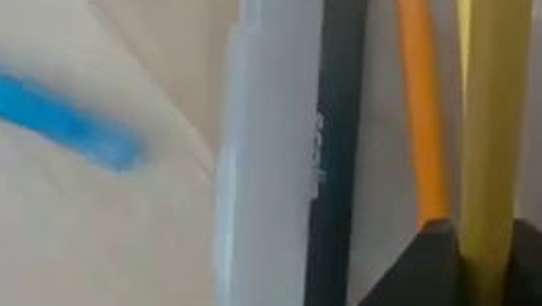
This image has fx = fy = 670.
what depth is pixel (x=538, y=101) at
138 millimetres
Please tell me the depth of pixel (x=177, y=148) as seen from the camera.
169 millimetres
Which is more close to camera, pixel (x=222, y=179) or pixel (x=409, y=9)?
pixel (x=409, y=9)
Now find how far pixel (x=222, y=179) is from pixel (x=167, y=48).
34 millimetres
